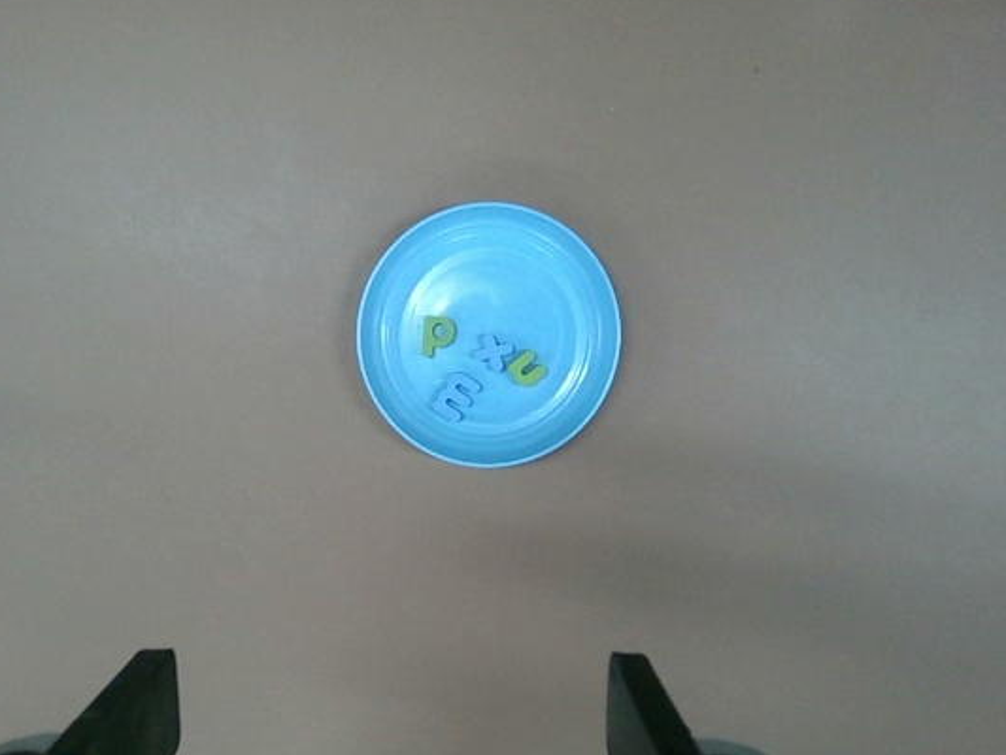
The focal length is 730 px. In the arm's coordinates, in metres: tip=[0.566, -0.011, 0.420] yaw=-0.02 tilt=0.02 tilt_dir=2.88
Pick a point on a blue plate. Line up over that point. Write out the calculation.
Blue plate: pixel (489, 323)
Spot straight below the gripper: (436, 455)
Error right in the image ≈ 0.042 m
Error up in the image ≈ 0.101 m
Image right, in the arm's axes = (cos(yaw), sin(yaw)) = (cos(-0.02), sin(-0.02)) = (1.000, -0.020)
Image up, in the arm's axes = (-sin(yaw), cos(yaw)) = (0.020, 1.000)
Move = error right · image right + error up · image up = 0.042 · (1.000, -0.020) + 0.101 · (0.020, 1.000) = (0.044, 0.100) m
Target = tip + move = (0.566, -0.011) + (0.044, 0.100) = (0.610, 0.089) m
Length of the move = √(0.044² + 0.100²) = 0.109 m
Lined up already (within 0.02 m)? 0.109 ≥ 0.02, so no
